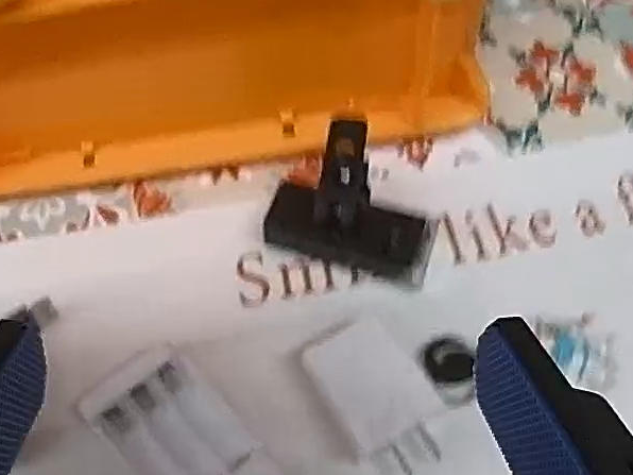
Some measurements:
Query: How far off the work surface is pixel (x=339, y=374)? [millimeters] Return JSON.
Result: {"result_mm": 22}
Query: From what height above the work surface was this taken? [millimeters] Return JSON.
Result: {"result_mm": 257}
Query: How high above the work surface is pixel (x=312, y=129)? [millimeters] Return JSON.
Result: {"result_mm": 17}
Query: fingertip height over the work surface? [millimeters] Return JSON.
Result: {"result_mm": 131}
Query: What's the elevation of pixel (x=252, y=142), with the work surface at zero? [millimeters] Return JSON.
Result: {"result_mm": 16}
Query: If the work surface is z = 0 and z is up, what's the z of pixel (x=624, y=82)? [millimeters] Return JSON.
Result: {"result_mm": 0}
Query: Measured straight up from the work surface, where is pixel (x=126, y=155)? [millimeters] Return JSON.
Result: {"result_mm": 17}
